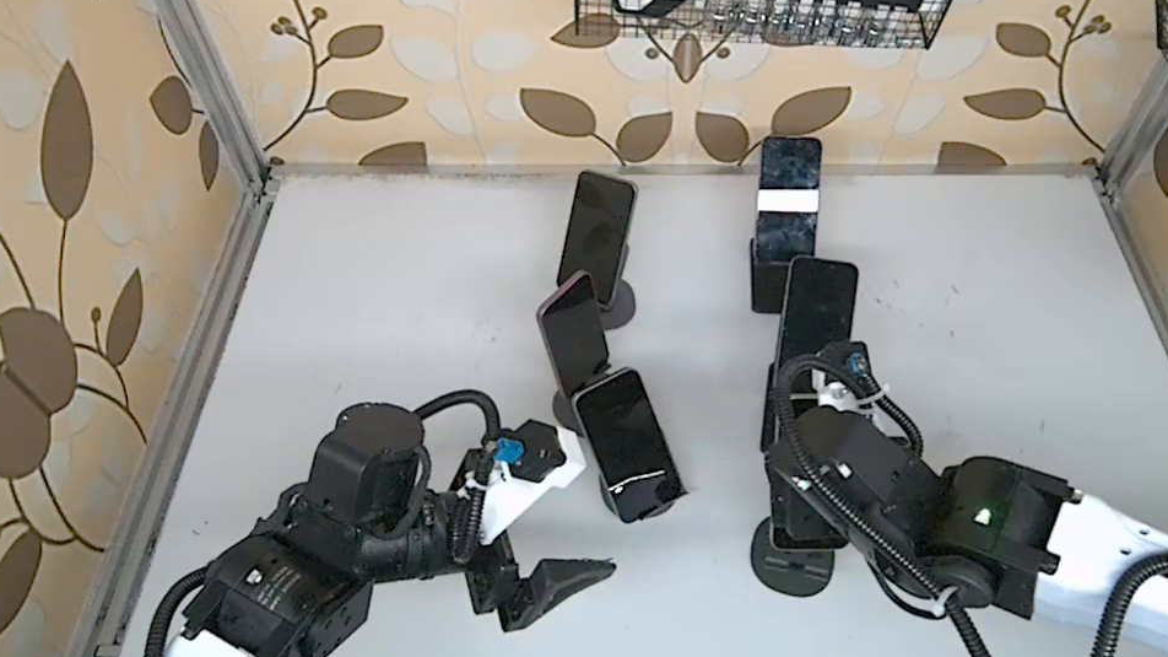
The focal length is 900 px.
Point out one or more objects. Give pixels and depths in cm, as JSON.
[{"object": "green front left phone", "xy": [631, 450], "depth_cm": 87.2}, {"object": "back left round stand", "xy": [618, 311], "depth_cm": 107.5}, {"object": "back right phone", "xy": [790, 170], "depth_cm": 103.3}, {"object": "back left phone", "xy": [600, 215], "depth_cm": 101.4}, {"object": "front right black stand", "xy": [785, 570], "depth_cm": 84.1}]
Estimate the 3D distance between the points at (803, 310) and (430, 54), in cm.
56.0
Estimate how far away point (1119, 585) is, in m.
0.481
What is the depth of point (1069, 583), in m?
0.491
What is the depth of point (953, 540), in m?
0.523
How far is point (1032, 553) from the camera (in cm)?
50.5
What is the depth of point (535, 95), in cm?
118.4
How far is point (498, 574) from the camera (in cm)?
60.9
